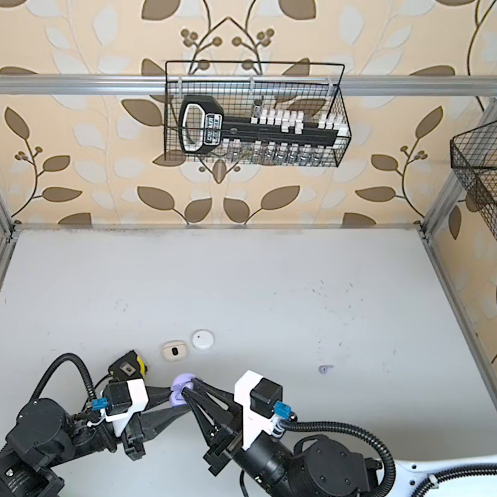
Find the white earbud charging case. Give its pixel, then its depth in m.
(203, 339), 0.984 m
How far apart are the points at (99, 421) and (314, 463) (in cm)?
24.9
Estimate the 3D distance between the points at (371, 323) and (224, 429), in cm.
62.8
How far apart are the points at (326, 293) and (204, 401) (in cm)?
62.6
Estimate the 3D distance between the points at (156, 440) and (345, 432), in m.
0.29
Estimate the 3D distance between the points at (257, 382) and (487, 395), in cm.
69.3
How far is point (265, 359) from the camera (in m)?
0.96
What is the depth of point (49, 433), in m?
0.51
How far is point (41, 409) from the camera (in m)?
0.53
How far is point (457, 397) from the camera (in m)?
0.90
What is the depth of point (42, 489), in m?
0.55
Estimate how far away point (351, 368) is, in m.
0.96
